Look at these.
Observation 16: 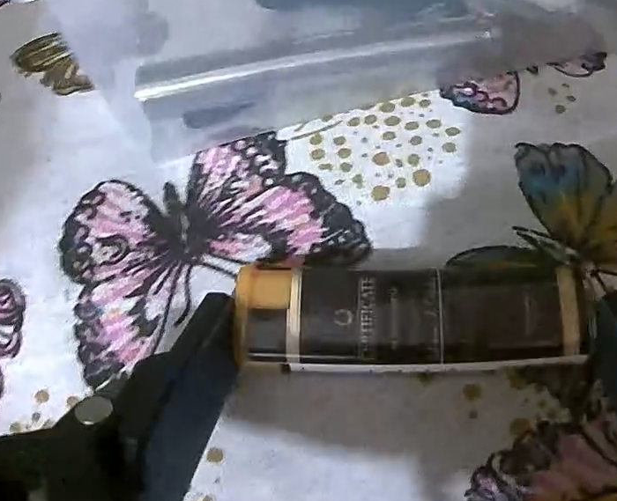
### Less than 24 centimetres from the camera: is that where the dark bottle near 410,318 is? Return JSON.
{"estimate": true}

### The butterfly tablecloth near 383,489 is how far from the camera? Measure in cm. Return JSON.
{"estimate_cm": 11.1}

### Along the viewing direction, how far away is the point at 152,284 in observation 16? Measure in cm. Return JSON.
{"estimate_cm": 13.2}

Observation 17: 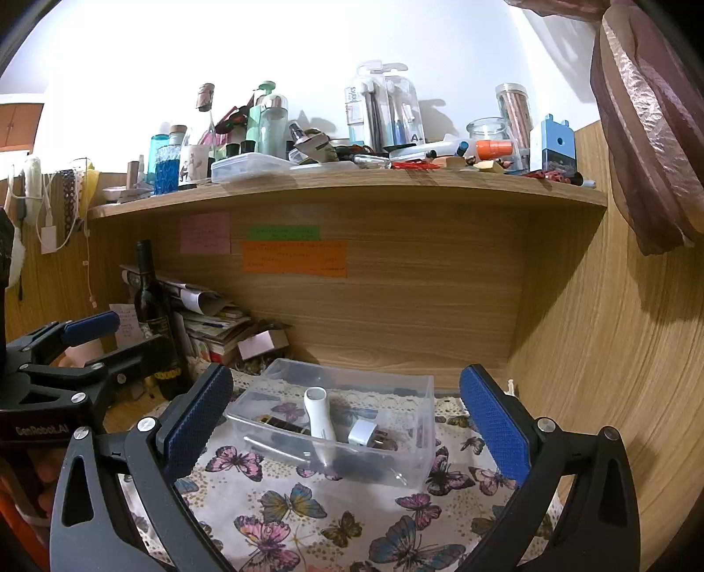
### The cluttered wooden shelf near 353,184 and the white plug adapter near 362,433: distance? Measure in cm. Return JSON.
{"estimate_cm": 29.8}

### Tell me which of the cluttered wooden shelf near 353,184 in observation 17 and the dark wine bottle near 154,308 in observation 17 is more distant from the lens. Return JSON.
{"estimate": "dark wine bottle"}

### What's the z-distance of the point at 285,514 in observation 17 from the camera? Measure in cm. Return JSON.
{"estimate_cm": 22.3}

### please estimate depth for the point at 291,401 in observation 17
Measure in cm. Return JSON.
{"estimate_cm": 43.3}

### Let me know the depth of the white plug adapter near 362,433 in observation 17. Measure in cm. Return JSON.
{"estimate_cm": 32.3}

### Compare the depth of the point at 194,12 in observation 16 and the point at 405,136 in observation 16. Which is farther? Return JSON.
{"estimate": "point at 405,136 in observation 16"}

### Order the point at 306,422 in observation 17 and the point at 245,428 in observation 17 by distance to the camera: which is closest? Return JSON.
{"estimate": "point at 245,428 in observation 17"}

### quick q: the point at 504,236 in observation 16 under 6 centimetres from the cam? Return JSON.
{"estimate": false}

